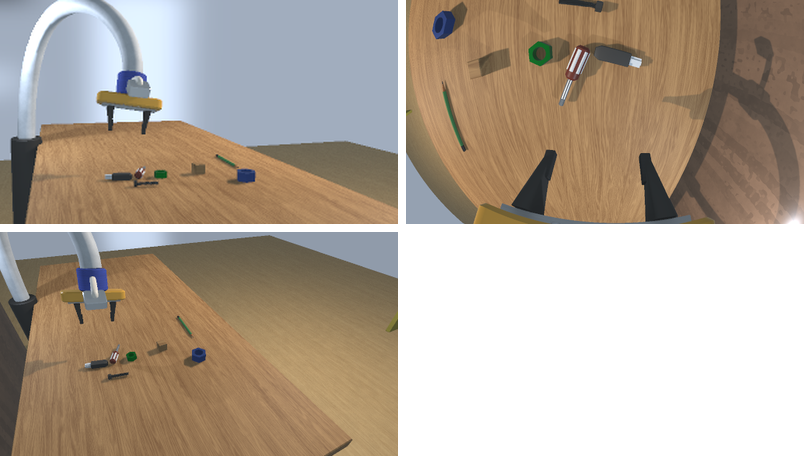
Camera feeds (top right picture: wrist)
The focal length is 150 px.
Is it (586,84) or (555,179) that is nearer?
(586,84)

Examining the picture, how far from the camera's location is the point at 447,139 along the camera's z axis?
0.187 metres

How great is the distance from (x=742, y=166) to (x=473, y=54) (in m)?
0.681

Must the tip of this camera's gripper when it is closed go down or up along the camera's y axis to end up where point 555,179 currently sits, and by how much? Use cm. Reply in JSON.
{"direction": "down", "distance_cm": 9.2}

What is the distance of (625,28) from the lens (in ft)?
0.528

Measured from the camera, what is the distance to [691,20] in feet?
0.527

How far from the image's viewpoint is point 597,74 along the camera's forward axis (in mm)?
182

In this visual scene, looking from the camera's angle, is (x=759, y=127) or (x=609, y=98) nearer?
(x=609, y=98)

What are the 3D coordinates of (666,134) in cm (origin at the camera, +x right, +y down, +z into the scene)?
(10.4, 3.7, 23.6)

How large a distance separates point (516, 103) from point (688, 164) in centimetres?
70.8

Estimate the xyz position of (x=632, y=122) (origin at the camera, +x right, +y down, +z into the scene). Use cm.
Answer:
(4.0, 1.6, 21.7)

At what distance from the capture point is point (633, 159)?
0.820 ft

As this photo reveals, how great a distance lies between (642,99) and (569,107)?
0.328 ft

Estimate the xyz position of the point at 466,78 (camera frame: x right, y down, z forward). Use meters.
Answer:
(-0.209, -0.051, 0.153)

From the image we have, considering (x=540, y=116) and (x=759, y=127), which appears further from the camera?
(x=759, y=127)

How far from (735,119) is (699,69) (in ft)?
1.067

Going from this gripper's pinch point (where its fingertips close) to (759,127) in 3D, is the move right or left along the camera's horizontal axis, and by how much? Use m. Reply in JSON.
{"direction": "right", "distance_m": 0.436}

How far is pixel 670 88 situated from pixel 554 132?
18.1 centimetres

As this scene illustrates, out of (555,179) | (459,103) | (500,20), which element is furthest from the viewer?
(555,179)

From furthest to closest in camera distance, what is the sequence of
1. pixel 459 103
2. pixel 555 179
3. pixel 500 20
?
pixel 555 179
pixel 459 103
pixel 500 20

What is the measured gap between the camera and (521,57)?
0.159 metres

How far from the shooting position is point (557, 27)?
0.151 metres

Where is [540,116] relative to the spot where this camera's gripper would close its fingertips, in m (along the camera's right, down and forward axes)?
(-0.082, -0.029, 0.078)

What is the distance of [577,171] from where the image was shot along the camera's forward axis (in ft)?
0.812

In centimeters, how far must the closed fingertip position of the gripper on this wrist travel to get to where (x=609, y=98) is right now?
9.6

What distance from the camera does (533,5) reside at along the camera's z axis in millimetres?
134

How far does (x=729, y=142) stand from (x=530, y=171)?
571 mm
